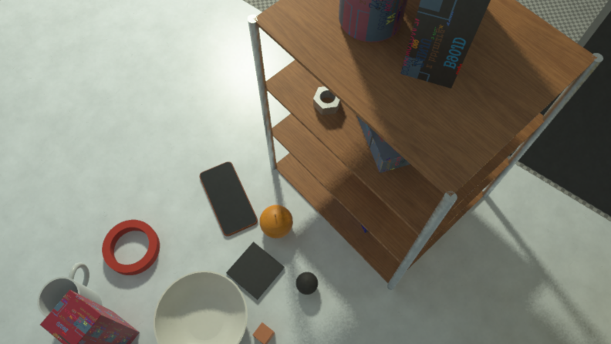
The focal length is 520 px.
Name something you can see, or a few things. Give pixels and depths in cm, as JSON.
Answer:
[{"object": "nut", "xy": [323, 106], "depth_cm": 78.6}, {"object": "ball", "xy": [306, 283], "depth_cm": 96.6}, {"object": "cube", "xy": [264, 334], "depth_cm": 94.2}, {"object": "tile", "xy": [255, 270], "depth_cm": 101.0}]

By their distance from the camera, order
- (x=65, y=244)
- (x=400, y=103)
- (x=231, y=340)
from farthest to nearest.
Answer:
1. (x=65, y=244)
2. (x=231, y=340)
3. (x=400, y=103)

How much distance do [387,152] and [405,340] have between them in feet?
1.366

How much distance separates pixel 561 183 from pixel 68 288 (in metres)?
1.621

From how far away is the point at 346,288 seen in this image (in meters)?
1.003

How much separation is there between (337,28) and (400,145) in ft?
0.613

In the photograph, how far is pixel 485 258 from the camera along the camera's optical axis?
102.7 cm

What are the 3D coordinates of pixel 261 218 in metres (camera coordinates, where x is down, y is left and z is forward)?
(0.091, 0.087, 1.014)

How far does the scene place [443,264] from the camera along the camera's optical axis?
102.2cm

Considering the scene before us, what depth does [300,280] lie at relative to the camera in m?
0.971

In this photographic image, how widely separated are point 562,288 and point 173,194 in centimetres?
79.7

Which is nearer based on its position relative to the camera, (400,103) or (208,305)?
(400,103)

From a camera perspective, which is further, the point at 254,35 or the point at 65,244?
the point at 65,244

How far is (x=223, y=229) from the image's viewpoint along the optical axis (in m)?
1.046

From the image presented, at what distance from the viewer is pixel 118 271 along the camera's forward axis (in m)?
0.997

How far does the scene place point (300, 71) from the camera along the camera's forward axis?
2.747 ft

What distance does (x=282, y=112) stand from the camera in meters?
1.169

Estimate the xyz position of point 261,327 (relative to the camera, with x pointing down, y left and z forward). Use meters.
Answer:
(0.284, 0.081, 0.947)
